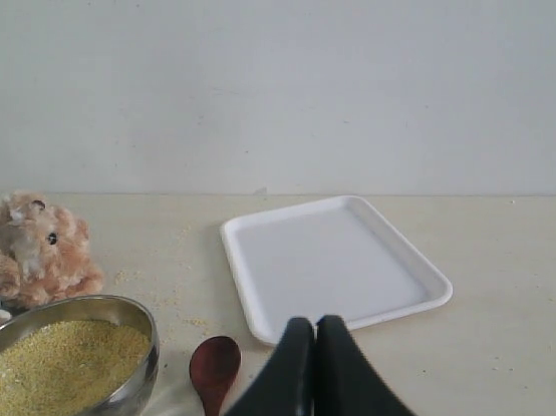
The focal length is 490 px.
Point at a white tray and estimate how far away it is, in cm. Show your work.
Position in the image: (314, 260)
Edge pixels: (235, 285), (414, 248)
Apparent size = sqrt((414 - 235)**2 + (285 - 248)**2) = 183 px
Real size ~ 19.6 cm
Depth = focal length * real size / apparent size = 490 * 19.6 / 183 = 52.5 cm
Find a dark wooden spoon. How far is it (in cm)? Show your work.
Position in the image: (214, 366)
Edge pixels: (189, 372), (229, 388)
Apparent size = sqrt((229 - 189)**2 + (388 - 372)**2) = 43 px
Real size ~ 3.6 cm
Depth = focal length * real size / apparent size = 490 * 3.6 / 43 = 41.0 cm
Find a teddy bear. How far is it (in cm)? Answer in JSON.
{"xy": [46, 266], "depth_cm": 43.5}
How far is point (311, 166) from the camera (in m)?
0.687
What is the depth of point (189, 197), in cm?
73.3
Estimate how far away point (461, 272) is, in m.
0.516
